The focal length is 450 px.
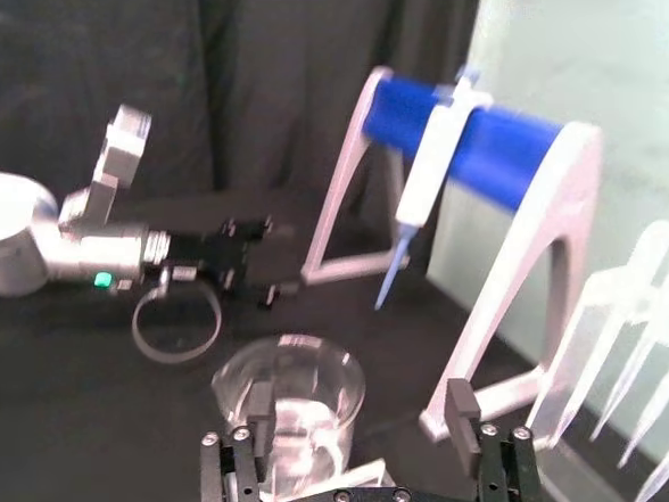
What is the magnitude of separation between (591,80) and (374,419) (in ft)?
1.97

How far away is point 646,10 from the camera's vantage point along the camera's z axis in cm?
60.9

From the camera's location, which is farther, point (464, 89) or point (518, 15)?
point (518, 15)

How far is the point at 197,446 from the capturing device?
374 mm

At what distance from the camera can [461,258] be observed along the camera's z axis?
0.99 meters

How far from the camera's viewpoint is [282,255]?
674mm

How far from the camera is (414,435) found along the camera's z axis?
16.27 inches

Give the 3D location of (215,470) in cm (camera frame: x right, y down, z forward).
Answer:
(-3.4, 6.3, 12.6)

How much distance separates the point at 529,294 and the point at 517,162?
56.8cm

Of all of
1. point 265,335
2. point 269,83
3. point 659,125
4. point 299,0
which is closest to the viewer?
point 265,335

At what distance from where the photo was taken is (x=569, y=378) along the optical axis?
34.5 centimetres

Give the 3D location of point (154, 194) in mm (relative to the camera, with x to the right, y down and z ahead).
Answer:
(-329, -104, 811)

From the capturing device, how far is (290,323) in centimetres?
53.3

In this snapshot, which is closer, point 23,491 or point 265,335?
point 23,491

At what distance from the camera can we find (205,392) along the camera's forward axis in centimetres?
42.7

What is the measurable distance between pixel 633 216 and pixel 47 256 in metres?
0.74

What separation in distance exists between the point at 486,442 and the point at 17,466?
378 mm
